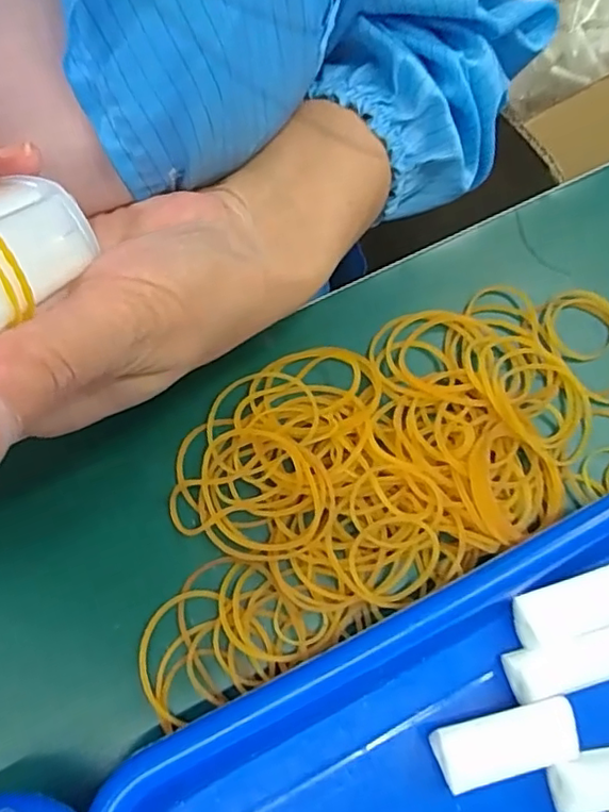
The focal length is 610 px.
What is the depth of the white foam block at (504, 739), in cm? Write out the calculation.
Edge pixels: (438, 765), (575, 722)
Actual size ≈ 4.8 cm
Size in the image = √((575 - 438)² + (765 - 722)²) = 144 px
Depth = focal length · actual size / size in the image = 610 · 4.8 / 144 = 20.3 cm
